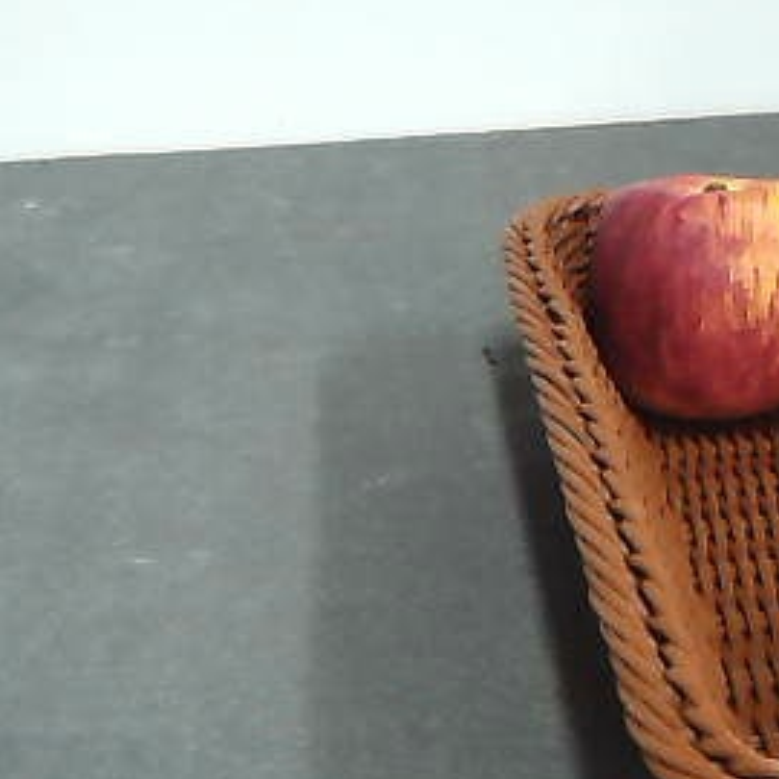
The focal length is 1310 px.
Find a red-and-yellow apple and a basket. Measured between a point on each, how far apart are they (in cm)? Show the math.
Red-and-yellow apple: pixel (716, 269), depth ~ 35.8 cm
Basket: pixel (760, 555), depth ~ 33.8 cm
Difference in the image plane ~ 7.8 cm
Depth difference = 35.8 - 33.8 = 2.0 cm
Total distance = sqrt(difference in the image plane**2 + depth difference**2) = sqrt(7.8**2 + 2.0**2) = 8.1 cm
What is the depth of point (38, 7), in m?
0.671
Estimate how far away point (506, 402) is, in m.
0.444
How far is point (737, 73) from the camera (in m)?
0.686
